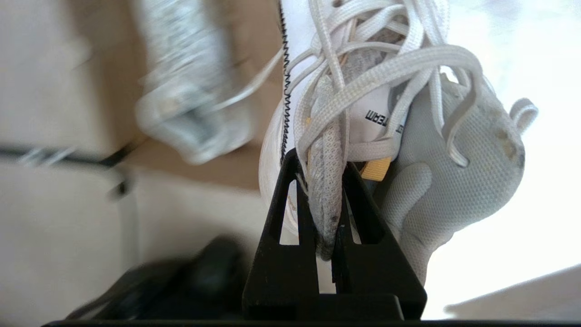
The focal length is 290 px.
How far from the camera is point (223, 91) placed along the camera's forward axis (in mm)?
346

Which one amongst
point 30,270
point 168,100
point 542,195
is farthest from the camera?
point 30,270

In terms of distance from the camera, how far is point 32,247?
0.81 m

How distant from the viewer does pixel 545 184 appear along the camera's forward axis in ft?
1.43

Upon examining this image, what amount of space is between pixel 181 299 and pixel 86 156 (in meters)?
0.35

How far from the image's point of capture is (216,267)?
509 mm

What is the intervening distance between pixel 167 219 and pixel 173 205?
0.05 metres

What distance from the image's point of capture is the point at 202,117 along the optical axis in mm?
346

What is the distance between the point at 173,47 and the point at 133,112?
13.7 cm

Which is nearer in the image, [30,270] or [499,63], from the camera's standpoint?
[499,63]

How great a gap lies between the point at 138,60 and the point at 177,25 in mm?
118

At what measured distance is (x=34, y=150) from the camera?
61.7 cm

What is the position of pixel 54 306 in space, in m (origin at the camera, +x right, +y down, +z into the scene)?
(-0.799, 0.480, 0.974)

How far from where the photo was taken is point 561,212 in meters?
0.46

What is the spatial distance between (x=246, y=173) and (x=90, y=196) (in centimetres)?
47.6

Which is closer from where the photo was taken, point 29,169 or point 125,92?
point 125,92

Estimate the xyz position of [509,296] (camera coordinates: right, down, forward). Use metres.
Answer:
(0.432, 0.262, 0.572)

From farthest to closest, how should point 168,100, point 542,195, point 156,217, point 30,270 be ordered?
point 30,270 > point 156,217 > point 542,195 > point 168,100

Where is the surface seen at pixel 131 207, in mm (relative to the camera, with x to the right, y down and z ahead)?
(-353, 96, 641)

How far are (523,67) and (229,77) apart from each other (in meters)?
0.37

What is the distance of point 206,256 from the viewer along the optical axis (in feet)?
1.73

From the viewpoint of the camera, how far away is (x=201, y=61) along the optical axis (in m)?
0.33

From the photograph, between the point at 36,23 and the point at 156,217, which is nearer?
the point at 36,23
